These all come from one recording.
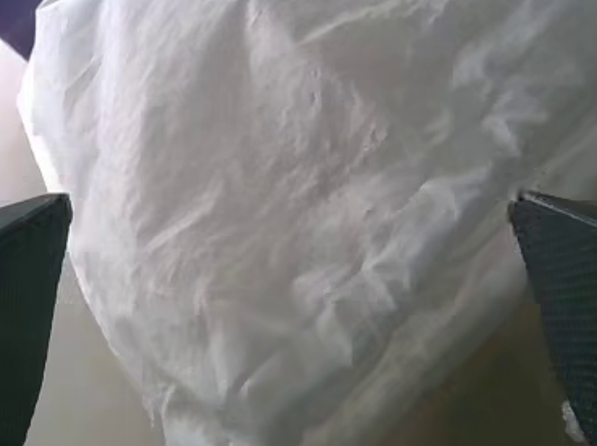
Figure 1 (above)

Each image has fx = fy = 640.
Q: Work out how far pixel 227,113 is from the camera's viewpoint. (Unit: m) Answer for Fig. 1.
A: 0.138 metres
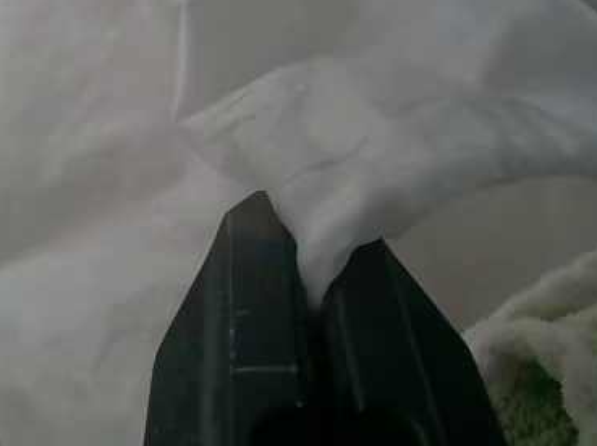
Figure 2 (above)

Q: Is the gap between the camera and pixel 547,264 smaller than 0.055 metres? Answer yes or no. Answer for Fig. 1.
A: no
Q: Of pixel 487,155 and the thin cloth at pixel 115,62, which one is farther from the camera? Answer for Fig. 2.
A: the thin cloth at pixel 115,62
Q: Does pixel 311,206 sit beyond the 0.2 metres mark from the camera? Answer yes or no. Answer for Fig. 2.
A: no
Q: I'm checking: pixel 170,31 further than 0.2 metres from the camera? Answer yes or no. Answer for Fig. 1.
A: no
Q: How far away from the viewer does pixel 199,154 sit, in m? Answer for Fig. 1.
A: 0.139 metres
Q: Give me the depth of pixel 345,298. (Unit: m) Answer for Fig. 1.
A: 0.104 metres
